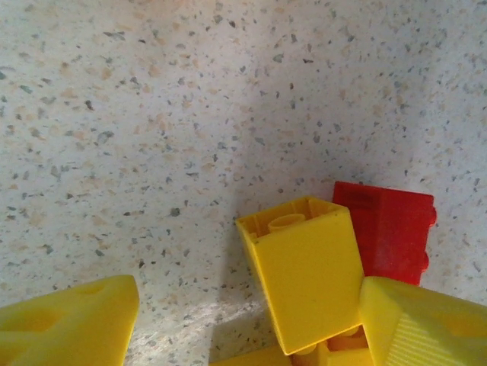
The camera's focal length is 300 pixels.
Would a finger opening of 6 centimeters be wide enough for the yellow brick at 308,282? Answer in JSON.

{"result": true}

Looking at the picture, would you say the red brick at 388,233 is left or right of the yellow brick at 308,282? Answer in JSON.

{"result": "right"}

